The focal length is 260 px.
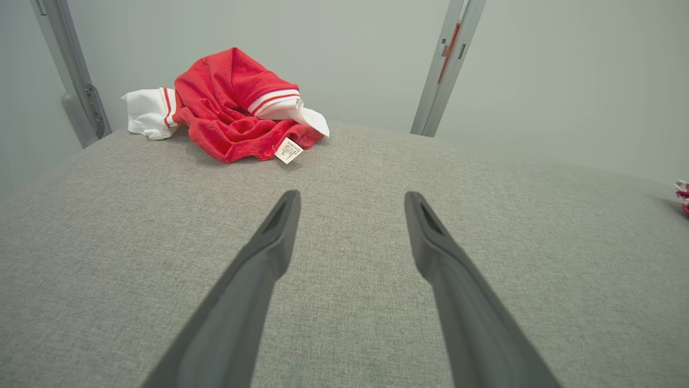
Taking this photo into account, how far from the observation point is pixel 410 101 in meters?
0.730

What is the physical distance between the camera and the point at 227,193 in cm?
26.1

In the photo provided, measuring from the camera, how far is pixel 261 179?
0.284 m

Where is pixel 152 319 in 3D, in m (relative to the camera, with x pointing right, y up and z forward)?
(-0.125, -0.088, 0.165)

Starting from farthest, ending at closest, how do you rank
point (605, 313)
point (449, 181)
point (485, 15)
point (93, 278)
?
point (485, 15), point (449, 181), point (605, 313), point (93, 278)

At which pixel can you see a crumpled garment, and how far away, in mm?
[231, 107], 341 mm

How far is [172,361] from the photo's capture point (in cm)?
5.0

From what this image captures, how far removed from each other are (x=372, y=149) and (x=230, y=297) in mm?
332

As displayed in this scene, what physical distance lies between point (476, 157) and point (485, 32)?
40.7 cm

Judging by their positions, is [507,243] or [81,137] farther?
[81,137]

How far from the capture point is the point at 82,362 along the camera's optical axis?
0.465 feet

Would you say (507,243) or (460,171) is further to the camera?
(460,171)

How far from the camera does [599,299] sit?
22.1 cm

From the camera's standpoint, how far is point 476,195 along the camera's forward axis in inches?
12.48

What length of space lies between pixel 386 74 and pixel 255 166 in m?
0.525

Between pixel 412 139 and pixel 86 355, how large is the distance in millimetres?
441

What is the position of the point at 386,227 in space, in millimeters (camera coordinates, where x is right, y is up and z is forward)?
(40, -41, 251)

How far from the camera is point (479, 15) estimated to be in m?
0.606
